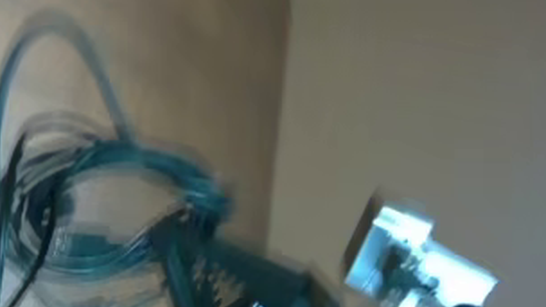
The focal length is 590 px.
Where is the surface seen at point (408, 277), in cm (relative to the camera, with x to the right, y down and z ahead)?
(5.9, 5.5, 27.8)

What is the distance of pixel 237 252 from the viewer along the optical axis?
30.6 centimetres

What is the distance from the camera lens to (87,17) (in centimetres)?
50.2

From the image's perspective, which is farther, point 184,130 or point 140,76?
point 184,130

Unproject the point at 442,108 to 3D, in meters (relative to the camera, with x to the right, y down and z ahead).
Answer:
(0.259, -0.072, 0.968)

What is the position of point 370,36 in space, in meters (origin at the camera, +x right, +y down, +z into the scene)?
(0.161, -0.200, 1.026)

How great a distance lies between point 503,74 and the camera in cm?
94.9

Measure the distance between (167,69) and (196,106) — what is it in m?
0.090

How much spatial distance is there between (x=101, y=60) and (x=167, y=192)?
198mm

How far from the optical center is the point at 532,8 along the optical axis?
0.951 m

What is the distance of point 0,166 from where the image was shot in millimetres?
414

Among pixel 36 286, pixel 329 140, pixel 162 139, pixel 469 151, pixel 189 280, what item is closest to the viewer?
pixel 189 280

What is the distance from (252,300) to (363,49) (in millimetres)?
800

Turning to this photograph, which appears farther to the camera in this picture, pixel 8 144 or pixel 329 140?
pixel 329 140

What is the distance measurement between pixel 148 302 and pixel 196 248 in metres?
0.386

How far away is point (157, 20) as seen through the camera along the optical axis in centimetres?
62.1

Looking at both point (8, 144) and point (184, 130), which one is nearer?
point (8, 144)

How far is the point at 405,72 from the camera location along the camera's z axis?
99.6cm

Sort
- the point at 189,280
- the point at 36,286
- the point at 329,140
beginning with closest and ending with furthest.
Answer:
the point at 189,280 → the point at 36,286 → the point at 329,140

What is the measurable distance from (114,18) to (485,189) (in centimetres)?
62.8

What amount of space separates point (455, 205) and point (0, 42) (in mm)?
729

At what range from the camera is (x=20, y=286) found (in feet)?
1.437

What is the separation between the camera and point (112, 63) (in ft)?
1.791
